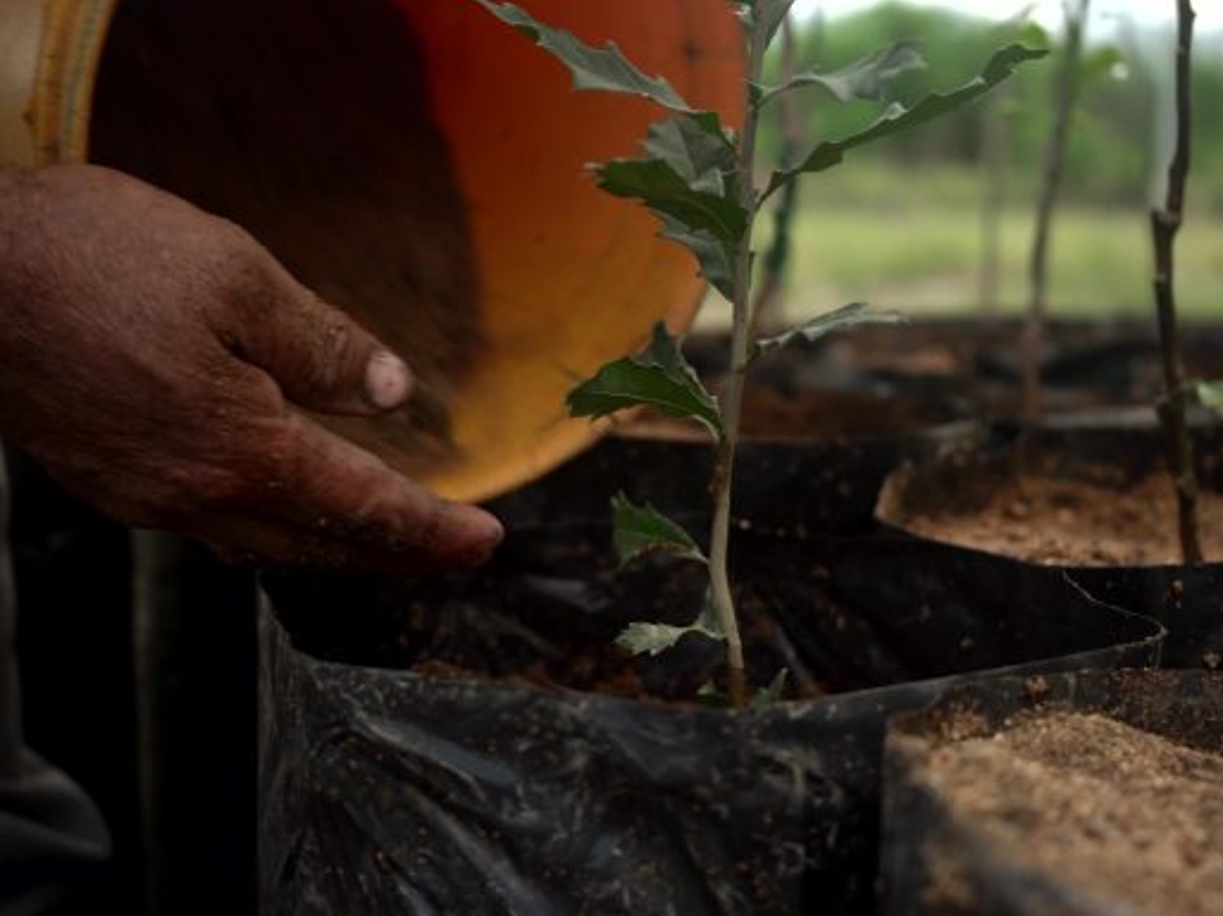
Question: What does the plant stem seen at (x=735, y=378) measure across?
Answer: 6 mm

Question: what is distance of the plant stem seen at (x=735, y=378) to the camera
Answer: 827 mm

